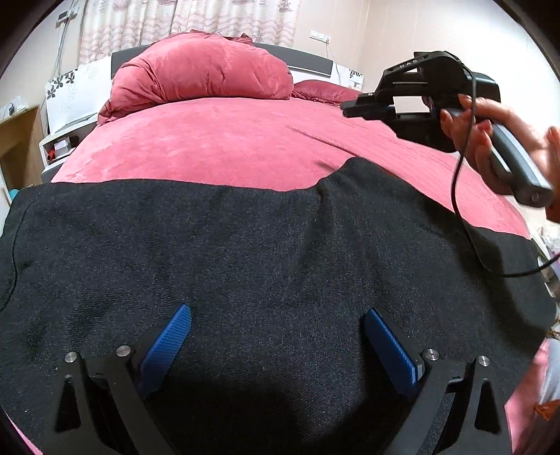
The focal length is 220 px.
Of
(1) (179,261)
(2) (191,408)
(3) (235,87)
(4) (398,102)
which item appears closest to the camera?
(2) (191,408)

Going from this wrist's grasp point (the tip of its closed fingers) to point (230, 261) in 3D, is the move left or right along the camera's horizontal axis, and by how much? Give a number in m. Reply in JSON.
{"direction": "left", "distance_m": 0.027}

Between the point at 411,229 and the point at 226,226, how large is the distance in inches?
6.23

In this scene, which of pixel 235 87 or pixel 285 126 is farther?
pixel 235 87

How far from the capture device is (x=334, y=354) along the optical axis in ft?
0.295

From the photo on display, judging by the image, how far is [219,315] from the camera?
0.327 feet

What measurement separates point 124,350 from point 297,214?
0.456 feet

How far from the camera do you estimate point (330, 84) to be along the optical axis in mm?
1054

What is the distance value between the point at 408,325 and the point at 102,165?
424 mm

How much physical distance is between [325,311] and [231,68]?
36.92 inches

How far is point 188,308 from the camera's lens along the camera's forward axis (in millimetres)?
97

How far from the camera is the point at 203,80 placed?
62.0 cm

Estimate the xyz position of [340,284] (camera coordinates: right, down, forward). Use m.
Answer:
(0.037, 0.024, 0.119)

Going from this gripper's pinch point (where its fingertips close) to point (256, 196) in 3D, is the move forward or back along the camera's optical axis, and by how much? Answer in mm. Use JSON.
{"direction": "forward", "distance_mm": 36}

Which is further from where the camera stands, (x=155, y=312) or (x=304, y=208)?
(x=304, y=208)

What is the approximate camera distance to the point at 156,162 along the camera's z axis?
24.0cm

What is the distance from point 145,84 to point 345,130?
2.371 ft

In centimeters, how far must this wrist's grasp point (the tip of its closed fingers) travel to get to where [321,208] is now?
7.8

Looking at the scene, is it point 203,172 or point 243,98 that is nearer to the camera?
point 203,172

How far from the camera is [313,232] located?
0.146m

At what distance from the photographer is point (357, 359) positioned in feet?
0.289

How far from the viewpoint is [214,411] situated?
6.6 centimetres

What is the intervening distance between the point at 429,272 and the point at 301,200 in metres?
0.119

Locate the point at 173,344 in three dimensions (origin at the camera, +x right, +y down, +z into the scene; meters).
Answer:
(-0.046, 0.045, 0.079)

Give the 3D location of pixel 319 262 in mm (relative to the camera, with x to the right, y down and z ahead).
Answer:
(26, 12, 129)

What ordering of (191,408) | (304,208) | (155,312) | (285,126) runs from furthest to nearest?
1. (285,126)
2. (304,208)
3. (155,312)
4. (191,408)

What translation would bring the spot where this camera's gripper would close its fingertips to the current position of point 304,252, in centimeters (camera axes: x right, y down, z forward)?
(1.8, -2.8, 0.3)
